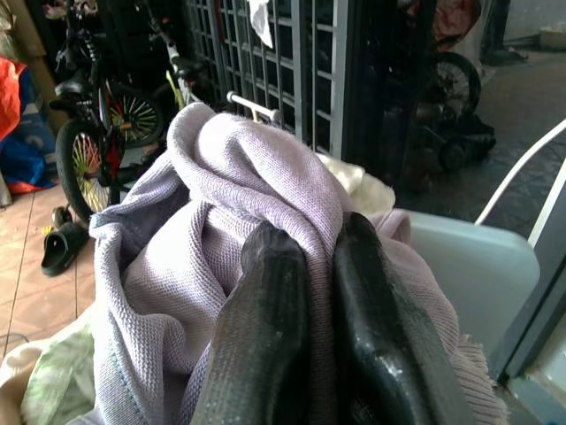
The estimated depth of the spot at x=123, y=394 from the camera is 0.079 m.
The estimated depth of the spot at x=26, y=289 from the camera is 1.163 m.
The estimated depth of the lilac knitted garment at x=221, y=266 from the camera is 0.102 m.
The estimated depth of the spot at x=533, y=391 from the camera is 0.810 m.
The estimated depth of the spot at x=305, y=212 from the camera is 0.080 m.
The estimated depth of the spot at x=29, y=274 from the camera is 1.219 m.
